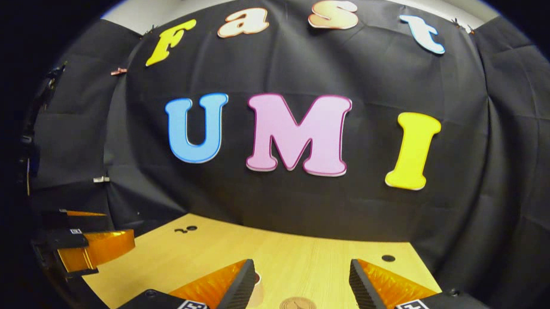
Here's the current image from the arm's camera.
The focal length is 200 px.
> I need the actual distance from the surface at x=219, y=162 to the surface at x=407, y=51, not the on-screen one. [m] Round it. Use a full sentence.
From the surface at x=219, y=162 to the surface at x=407, y=51 it is 0.90 metres.
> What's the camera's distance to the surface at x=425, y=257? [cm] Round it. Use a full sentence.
The z-distance from the camera to the surface at x=425, y=257 is 54 centimetres.
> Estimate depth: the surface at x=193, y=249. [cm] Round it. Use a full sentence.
From the viewpoint of this photo, the surface at x=193, y=249 is 61 centimetres away.
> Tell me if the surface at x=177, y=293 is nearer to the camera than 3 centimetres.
no
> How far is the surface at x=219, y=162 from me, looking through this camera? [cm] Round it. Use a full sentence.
Looking through the camera, the surface at x=219, y=162 is about 76 centimetres away.
